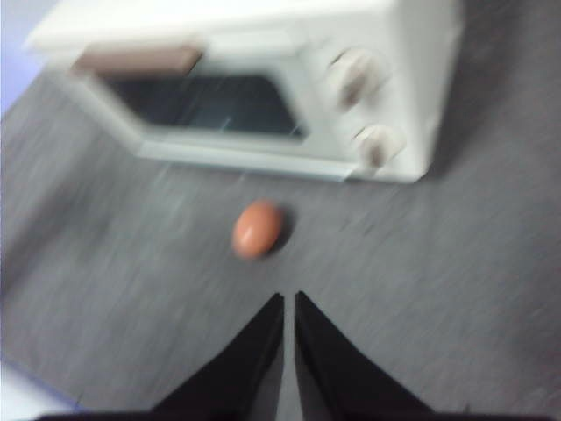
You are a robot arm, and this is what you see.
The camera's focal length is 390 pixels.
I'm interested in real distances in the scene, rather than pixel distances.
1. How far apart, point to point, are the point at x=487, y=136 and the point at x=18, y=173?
67.6 cm
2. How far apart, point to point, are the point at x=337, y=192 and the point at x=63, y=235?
36.4 cm
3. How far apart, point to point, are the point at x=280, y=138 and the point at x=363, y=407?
33.6 cm
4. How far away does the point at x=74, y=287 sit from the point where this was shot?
46.4 cm
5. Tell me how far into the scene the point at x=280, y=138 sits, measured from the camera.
38.6 cm
